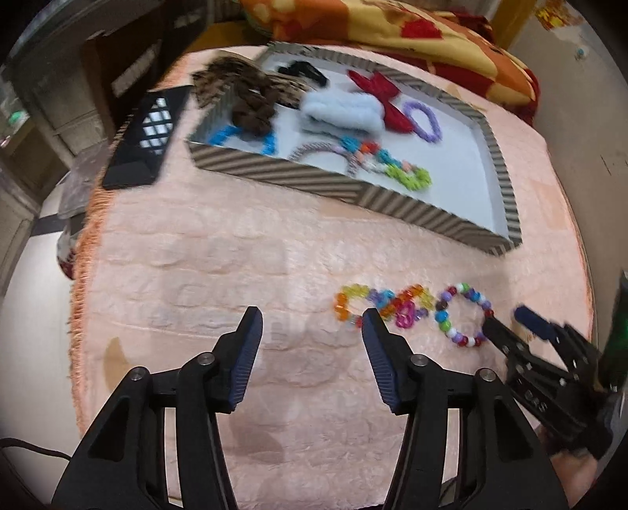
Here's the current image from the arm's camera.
distance the surface at (136, 159) to the surface at (327, 186):
0.194 meters
range to the surface at (495, 254):
0.203 meters
line length the surface at (271, 203) to the surface at (391, 68):
0.258 meters
the surface at (391, 68) compared to the surface at (271, 203), nearer:
the surface at (271, 203)
est. distance the surface at (495, 254) to the surface at (156, 161):
0.357 meters
